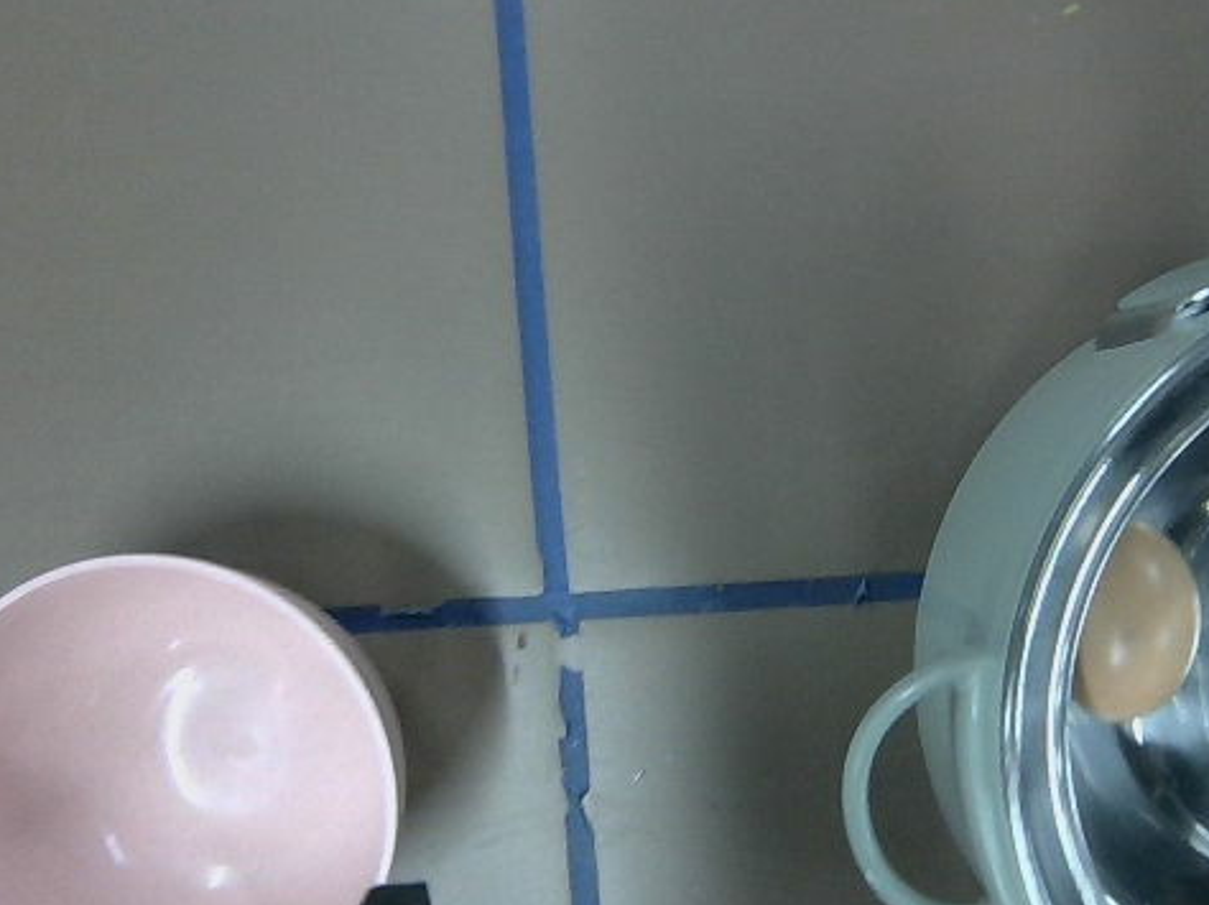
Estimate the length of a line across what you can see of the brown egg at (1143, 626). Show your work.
Actual size ≈ 5.2 cm
Edges: (1112, 720), (1171, 544)
Size in pixels = √((1171 − 1112)² + (720 − 544)²) = 186 px
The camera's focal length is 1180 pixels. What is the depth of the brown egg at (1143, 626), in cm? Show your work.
Distance = focal length × actual size ÷ size in pixels = 1180 × 5.2 ÷ 186 = 33.0 cm
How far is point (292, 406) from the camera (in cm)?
41.6
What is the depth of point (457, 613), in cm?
41.4
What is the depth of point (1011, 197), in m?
0.40
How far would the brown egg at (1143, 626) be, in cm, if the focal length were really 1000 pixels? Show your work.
Distance = focal length × actual size ÷ size in pixels = 1000 × 5.2 ÷ 186 = 28.0 cm
